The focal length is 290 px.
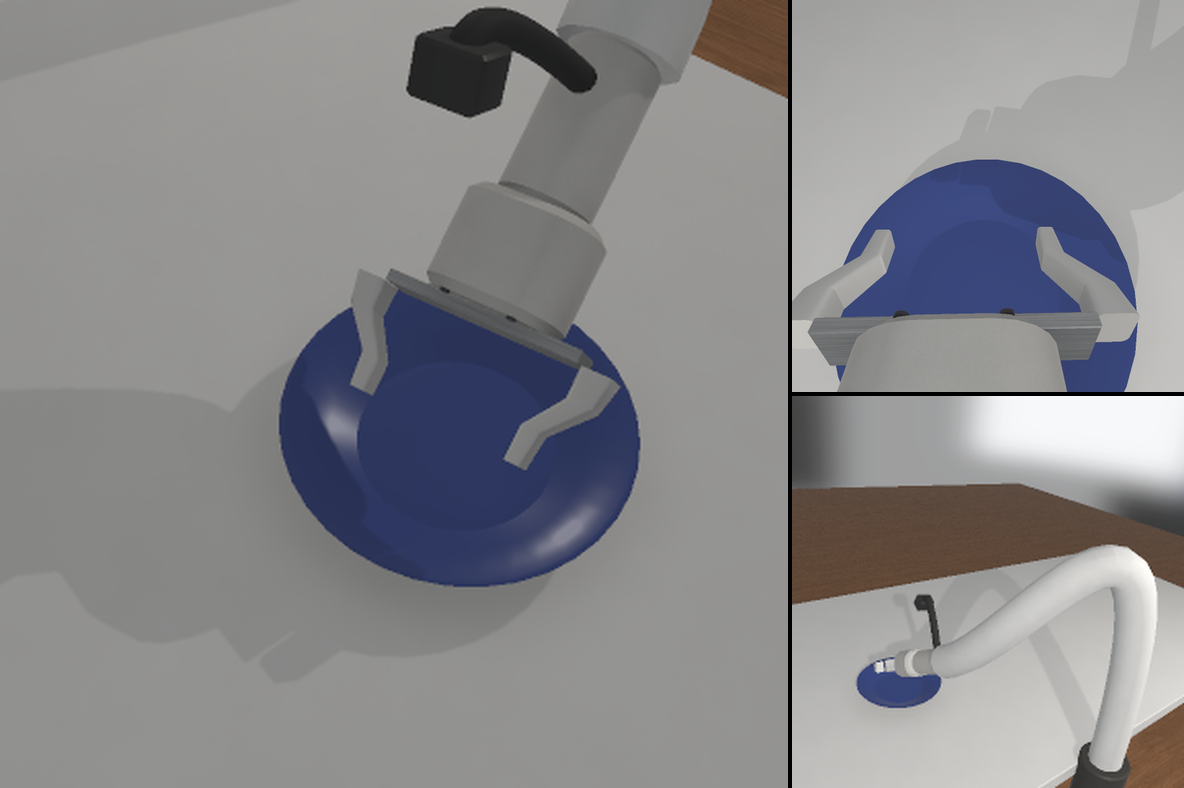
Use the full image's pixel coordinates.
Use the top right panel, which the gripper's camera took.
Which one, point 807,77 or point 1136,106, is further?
point 807,77

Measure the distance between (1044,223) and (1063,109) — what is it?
0.100 meters

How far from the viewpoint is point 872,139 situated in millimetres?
246

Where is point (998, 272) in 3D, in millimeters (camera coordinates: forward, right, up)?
(184, 6, -49)

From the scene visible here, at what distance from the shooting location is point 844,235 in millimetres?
216

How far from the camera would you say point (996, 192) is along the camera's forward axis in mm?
196

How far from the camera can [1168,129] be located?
209mm

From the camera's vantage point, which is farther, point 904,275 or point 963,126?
point 963,126

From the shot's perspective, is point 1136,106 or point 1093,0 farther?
point 1093,0

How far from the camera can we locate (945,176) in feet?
0.651

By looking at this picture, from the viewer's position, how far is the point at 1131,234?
0.606 ft

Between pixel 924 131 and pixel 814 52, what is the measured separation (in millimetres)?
172

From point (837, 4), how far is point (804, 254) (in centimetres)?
28.8

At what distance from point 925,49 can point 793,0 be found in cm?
20.6

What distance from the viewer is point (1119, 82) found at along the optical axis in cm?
23.0

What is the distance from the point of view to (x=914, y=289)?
0.188 m

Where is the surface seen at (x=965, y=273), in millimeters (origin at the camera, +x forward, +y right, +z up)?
(187, -15, -50)
